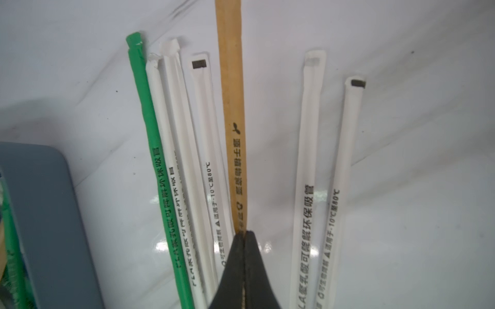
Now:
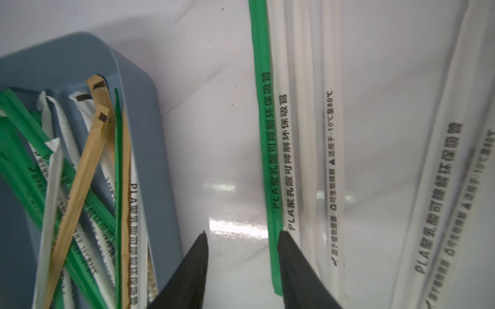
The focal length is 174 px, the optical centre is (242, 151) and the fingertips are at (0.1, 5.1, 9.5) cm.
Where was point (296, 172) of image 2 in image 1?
[190, 234]
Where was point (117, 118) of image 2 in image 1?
[6, 209]
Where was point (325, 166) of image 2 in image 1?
[213, 227]
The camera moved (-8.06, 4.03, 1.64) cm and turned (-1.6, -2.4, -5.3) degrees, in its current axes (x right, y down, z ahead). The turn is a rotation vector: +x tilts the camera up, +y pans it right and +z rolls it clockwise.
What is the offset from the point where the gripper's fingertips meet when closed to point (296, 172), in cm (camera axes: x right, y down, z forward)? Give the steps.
In image 1: (190, 234)
Lens distortion: small
With the camera's turn undone = (190, 234) rotated by (1.6, 2.4, 5.3) degrees = (191, 222)
Disparity in x = 191 - 296 = -105 px
Pixels from centre = 191 - 242 = -51 px
Depth = (focal length * move right - pixels from centre * move ahead) / disparity = (174 * (-8.06) - (-51) * 1.64) / (-105) = (-1402.44 - (-83.64)) / (-105) = -1318.8 / (-105) = 12.6 cm
Right of the camera = (x - centre x) * depth / focal length = (296 - 242) * 12.6 / 174 = 3.9 cm
Down from the camera = (y - centre y) * depth / focal length = (172 - 151) * 12.6 / 174 = 1.5 cm
Offset = (right, down, depth) - fingertips = (3.9, 1.5, 12.6) - (0.1, 5.1, 9.5) = (3.8, -3.6, 3.1) cm
Would closing now pinch that exact spot? no
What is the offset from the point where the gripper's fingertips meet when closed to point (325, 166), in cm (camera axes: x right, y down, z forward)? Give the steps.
In image 1: (213, 227)
Lens distortion: small
With the camera's turn undone = (213, 227) rotated by (1.6, 2.4, 5.3) degrees = (214, 218)
Disparity in x = 214 - 325 = -111 px
Pixels from centre = 214 - 242 = -28 px
Depth = (focal length * move right - pixels from centre * move ahead) / disparity = (174 * (-8.06) - (-28) * 1.64) / (-111) = (-1402.44 - (-45.92)) / (-111) = -1356.52 / (-111) = 12.2 cm
Right of the camera = (x - centre x) * depth / focal length = (325 - 242) * 12.2 / 174 = 5.8 cm
Down from the camera = (y - centre y) * depth / focal length = (166 - 151) * 12.2 / 174 = 1.1 cm
Offset = (right, down, depth) - fingertips = (5.8, 1.1, 12.2) - (0.1, 5.1, 9.5) = (5.7, -4.0, 2.7) cm
Would closing now pinch that exact spot? no
